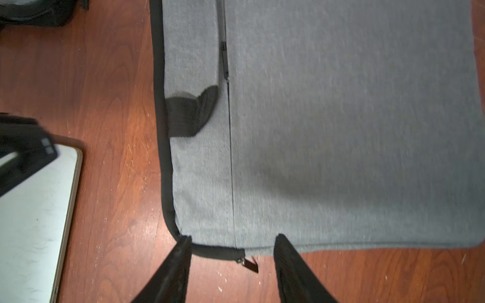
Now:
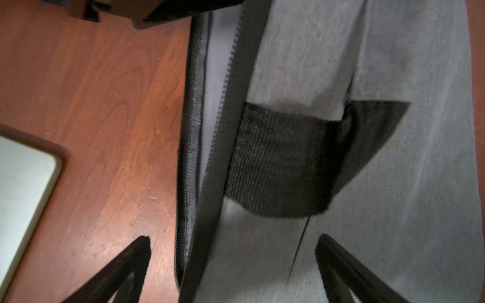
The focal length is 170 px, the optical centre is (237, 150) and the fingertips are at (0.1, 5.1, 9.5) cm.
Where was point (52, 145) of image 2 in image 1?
[73, 141]
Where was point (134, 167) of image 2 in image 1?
[135, 147]
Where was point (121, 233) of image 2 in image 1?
[134, 201]
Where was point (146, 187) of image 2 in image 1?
[146, 163]
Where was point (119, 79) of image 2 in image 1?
[110, 76]
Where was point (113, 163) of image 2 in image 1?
[118, 147]
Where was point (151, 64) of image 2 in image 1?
[133, 57]
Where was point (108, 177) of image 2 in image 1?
[117, 159]
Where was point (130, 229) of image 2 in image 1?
[141, 197]
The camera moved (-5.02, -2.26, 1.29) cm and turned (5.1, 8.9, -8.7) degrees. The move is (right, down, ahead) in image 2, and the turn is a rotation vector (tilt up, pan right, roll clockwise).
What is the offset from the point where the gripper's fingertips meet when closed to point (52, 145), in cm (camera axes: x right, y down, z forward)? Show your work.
Match in image 1: (73, 141)
Lens distortion: small
Corrected for the turn = (73, 141) rotated by (-5.1, -8.9, 8.7) degrees = (17, 124)
Disparity in x = 17 - 52 = -35 px
Pixels from centre = 17 - 237 = -220 px
Depth = (focal length * move right - pixels from centre * move ahead) / disparity = (170 * (-5.02) - (-220) * 1.29) / (-35) = (-853.4 - (-283.8)) / (-35) = -569.6 / (-35) = 16.3 cm
Right of the camera = (x - centre x) * depth / focal length = (52 - 237) * 16.3 / 170 = -17.7 cm
Down from the camera = (y - centre y) * depth / focal length = (145 - 150) * 16.3 / 170 = -0.5 cm
Offset = (right, down, depth) - fingertips = (-17.7, -0.5, 16.3) - (0.1, 5.1, 9.5) = (-17.8, -5.6, 6.8) cm
Would the fingertips close on that exact spot? no
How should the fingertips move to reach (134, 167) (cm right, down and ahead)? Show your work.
Match in image 1: (135, 147)
Lens distortion: small
Corrected for the turn = (135, 147) rotated by (-5.1, -8.9, 8.7) degrees = (96, 143)
Disparity in x = 96 - 134 = -38 px
Pixels from centre = 96 - 237 = -141 px
Depth = (focal length * move right - pixels from centre * move ahead) / disparity = (170 * (-5.02) - (-141) * 1.29) / (-38) = (-853.4 - (-181.89)) / (-38) = -671.51 / (-38) = 17.7 cm
Right of the camera: about -10.7 cm
Down from the camera: about 1.6 cm
Offset = (right, down, depth) - fingertips = (-10.7, 1.6, 17.7) - (0.1, 5.1, 9.5) = (-10.8, -3.5, 8.2) cm
Would the fingertips close on that exact spot? no
